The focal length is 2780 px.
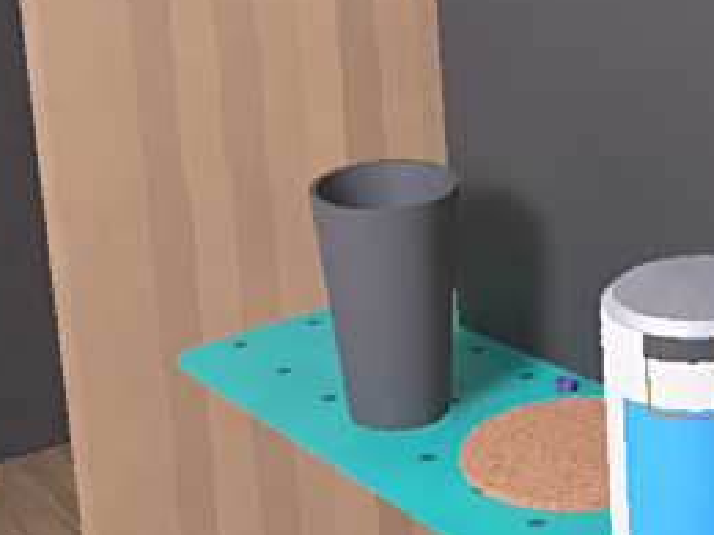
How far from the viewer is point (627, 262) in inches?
47.54

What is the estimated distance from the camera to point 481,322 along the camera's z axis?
130.6 centimetres

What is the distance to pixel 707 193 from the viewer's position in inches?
45.39

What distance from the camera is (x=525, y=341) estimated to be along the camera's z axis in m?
1.28

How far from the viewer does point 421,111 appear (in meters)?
1.66

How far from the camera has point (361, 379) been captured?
3.979 ft

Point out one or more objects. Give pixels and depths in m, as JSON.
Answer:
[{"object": "cup", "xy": [391, 286], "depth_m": 1.186}]
